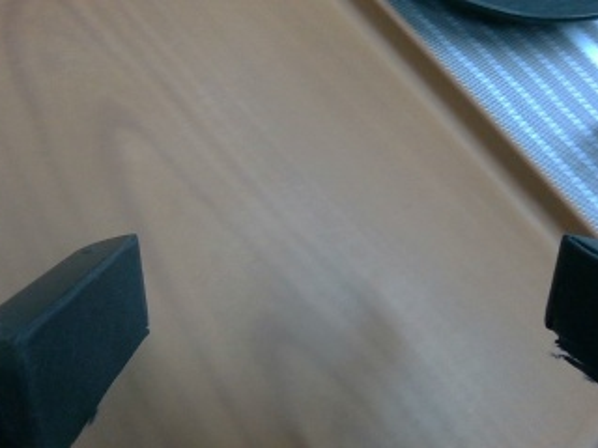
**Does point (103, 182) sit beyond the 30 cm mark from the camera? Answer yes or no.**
no

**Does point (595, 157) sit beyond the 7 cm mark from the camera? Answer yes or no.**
yes

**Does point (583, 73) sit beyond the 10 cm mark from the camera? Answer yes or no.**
yes

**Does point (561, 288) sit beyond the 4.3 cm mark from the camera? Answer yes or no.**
yes

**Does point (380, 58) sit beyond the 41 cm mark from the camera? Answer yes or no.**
no

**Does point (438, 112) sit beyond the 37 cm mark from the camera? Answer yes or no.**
no

